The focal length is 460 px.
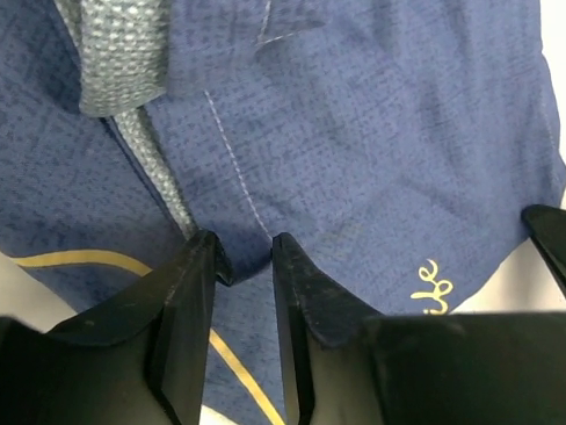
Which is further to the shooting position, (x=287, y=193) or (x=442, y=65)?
(x=442, y=65)

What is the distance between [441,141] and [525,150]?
0.296ft

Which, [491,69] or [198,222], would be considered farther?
[491,69]

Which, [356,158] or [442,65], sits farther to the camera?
[442,65]

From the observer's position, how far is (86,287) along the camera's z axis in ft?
0.42

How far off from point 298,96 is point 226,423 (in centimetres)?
12.8

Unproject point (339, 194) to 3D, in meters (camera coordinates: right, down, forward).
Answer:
(0.021, -0.007, 0.176)

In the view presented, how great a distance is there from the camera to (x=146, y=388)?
0.230 feet

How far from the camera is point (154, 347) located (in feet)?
0.24

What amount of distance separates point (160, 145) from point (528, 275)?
268mm

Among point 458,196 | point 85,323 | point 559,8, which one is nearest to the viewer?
point 85,323

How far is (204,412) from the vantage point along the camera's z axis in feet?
0.57

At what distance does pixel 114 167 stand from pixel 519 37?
229mm

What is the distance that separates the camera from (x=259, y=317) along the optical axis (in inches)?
6.76

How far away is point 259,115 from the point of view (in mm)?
148

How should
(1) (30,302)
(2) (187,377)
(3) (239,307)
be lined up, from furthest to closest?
(3) (239,307) → (1) (30,302) → (2) (187,377)

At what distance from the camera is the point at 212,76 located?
113mm

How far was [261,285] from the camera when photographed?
0.554 ft

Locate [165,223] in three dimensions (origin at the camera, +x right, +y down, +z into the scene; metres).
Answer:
(-0.037, 0.003, 0.142)

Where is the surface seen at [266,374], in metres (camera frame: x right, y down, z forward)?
(-0.007, 0.063, 0.179)

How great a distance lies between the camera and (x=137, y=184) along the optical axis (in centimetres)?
13.4

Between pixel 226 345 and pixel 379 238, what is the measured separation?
8.3 cm

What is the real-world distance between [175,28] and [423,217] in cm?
16.4
